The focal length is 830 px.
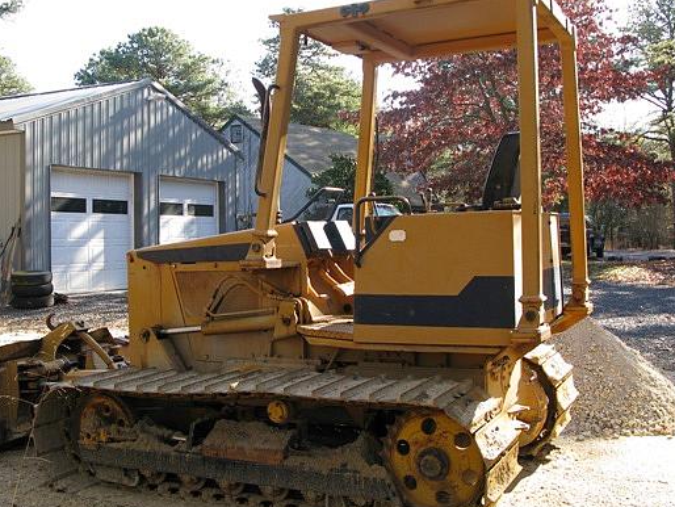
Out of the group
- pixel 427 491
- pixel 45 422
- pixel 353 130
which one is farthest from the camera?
pixel 353 130

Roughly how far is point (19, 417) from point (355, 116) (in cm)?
1292

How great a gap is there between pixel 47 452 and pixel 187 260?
62.0 inches

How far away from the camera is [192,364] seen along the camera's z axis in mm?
5534

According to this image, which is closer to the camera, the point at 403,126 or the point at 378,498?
the point at 378,498

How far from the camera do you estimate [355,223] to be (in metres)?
4.73

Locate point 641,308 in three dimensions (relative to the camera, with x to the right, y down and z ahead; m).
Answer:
(5.42, 0.97, 14.95)

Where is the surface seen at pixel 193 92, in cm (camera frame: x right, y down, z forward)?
(-828, -926, 4734)

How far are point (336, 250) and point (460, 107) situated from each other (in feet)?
47.8

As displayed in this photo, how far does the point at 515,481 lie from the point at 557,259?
1.53 metres

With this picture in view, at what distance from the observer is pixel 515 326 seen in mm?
4291

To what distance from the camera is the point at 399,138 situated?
19.6 m

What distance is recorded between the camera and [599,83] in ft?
59.7

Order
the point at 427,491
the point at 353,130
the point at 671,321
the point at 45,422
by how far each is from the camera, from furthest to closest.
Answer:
1. the point at 353,130
2. the point at 671,321
3. the point at 45,422
4. the point at 427,491

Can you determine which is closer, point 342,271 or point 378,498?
point 378,498

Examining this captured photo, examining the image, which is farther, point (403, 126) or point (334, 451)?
point (403, 126)

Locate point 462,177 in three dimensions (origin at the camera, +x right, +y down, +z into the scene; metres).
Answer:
(2.90, -1.75, 19.22)

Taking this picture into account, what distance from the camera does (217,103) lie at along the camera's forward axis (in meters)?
49.9

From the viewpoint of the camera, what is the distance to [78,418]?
531 cm

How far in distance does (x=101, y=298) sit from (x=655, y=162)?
13.2m

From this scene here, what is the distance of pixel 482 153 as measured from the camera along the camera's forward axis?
62.1 feet

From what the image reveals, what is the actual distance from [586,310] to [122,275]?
51.3 feet

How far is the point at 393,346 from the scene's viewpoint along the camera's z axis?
4.54 metres
